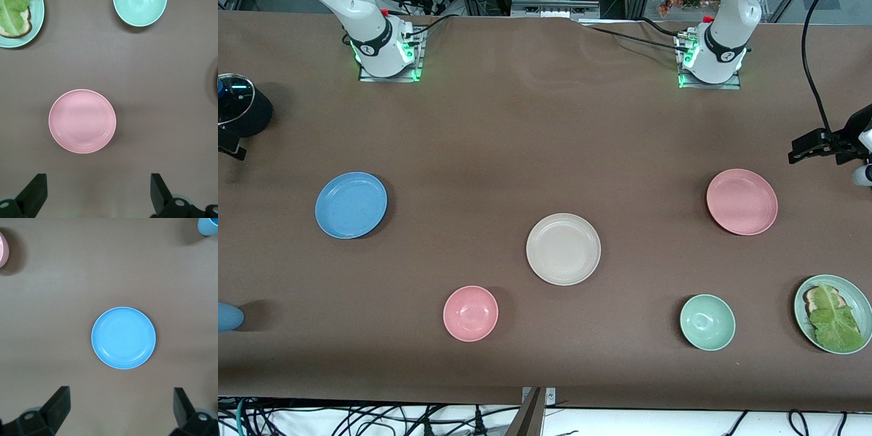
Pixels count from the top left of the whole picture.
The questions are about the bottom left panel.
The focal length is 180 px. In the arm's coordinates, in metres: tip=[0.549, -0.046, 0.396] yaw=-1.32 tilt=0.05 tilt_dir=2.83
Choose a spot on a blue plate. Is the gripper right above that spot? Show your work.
Blue plate: at (123, 338)
Spot straight below the gripper: (134, 326)
Gap right in the image ≈ -0.034 m
Gap up in the image ≈ -0.038 m
Image right, in the arm's axes = (cos(yaw), sin(yaw)) = (cos(-1.32), sin(-1.32)) = (0.248, -0.969)
Image up, in the arm's axes = (-sin(yaw), cos(yaw)) = (0.969, 0.248)
Move = gap right × image right + gap up × image up = -0.034 × (0.248, -0.969) + (-0.038) × (0.969, 0.248) = (-0.045, 0.024) m
Target = tip + move = (0.549, -0.046) + (-0.045, 0.024) = (0.504, -0.022) m
Distance to move = √((-0.045)² + 0.024²) = 0.051 m
Lined up (within 0.02 m)? 0.051 ≥ 0.02, so no
